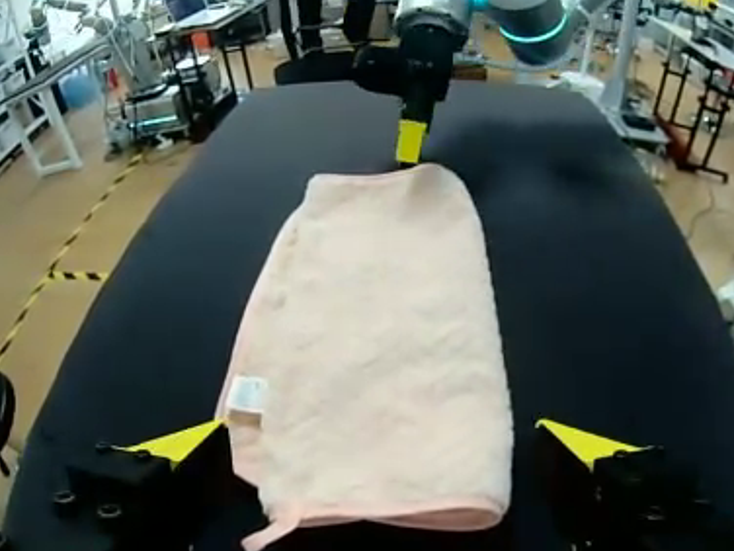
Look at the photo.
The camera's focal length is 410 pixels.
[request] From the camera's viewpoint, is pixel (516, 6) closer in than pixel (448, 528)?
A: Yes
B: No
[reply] B
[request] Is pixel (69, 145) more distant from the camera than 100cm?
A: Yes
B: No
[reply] A
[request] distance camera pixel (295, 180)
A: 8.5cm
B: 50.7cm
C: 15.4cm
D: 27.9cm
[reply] B
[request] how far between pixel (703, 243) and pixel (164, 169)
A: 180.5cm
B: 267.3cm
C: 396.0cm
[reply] B
